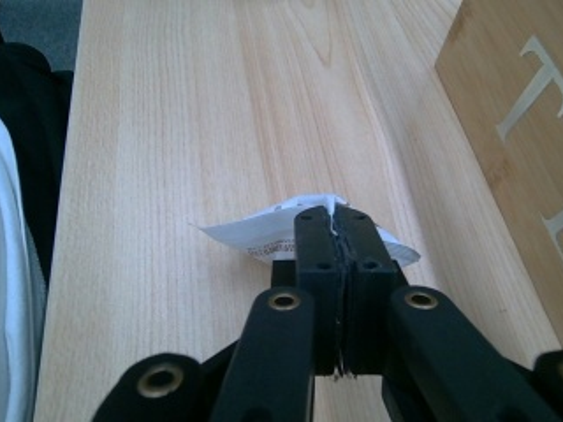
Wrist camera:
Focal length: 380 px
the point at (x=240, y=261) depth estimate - 14.4cm.
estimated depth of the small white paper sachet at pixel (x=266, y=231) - 11.9cm.
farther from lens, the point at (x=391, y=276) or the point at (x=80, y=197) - The point at (x=80, y=197).
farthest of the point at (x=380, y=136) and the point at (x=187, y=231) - The point at (x=380, y=136).
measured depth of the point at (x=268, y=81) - 18.9cm.
